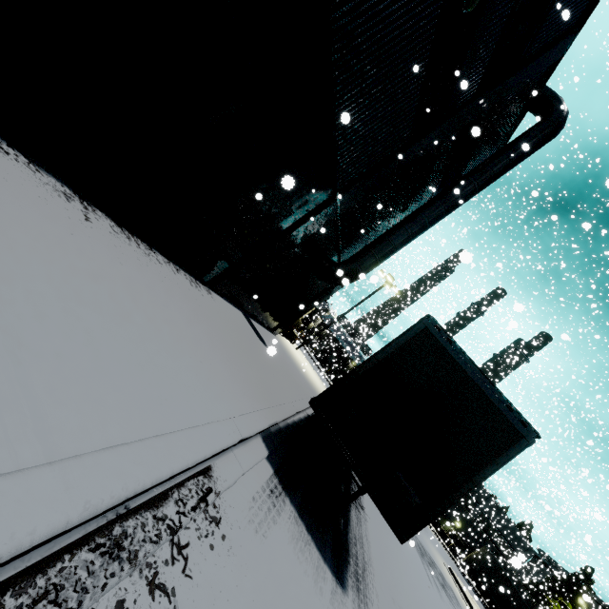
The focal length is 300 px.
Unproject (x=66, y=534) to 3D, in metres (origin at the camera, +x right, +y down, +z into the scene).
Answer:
(-1.40, 1.35, 1.79)

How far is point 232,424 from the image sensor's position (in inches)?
170

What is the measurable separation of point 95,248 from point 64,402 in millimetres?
2666

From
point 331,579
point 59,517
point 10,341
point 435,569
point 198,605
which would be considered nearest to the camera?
point 59,517

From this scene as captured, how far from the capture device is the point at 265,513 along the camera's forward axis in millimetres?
4184

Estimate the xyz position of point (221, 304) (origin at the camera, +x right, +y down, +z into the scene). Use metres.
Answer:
(-2.57, 0.01, 9.38)

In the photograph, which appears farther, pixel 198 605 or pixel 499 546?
pixel 499 546

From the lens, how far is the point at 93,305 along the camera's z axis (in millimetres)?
3203

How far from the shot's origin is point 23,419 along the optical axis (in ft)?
5.91

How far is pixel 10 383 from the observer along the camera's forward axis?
1878 millimetres

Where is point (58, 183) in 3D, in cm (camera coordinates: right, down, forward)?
(-357, -176, 442)

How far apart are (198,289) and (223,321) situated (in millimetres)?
1043

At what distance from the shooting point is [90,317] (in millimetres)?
3027

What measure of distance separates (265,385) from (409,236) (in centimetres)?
831

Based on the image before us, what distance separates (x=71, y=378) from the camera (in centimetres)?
233

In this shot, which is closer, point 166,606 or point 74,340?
point 166,606

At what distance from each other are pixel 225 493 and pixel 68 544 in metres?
2.11

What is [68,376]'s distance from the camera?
231 cm

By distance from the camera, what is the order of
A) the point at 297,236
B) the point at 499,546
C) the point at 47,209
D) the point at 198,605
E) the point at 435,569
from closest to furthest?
the point at 198,605, the point at 47,209, the point at 297,236, the point at 435,569, the point at 499,546

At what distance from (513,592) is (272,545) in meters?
45.9

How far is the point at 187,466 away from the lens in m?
2.87

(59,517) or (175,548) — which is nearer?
(59,517)

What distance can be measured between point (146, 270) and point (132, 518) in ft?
13.3
